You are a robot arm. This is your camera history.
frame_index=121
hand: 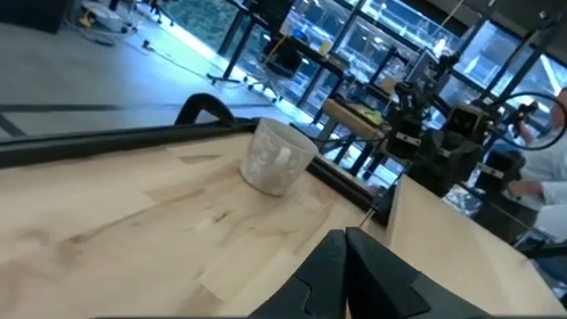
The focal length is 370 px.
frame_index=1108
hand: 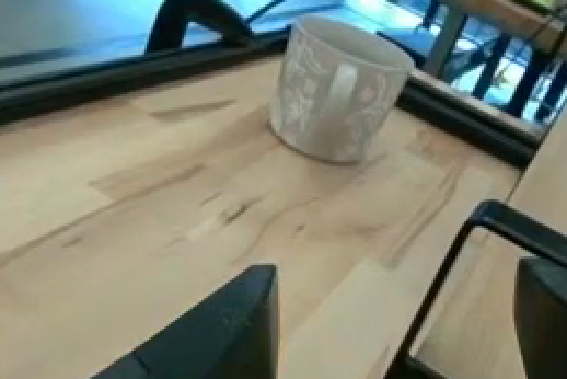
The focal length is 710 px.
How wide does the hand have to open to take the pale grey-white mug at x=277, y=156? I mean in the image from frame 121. about 3.7 inches
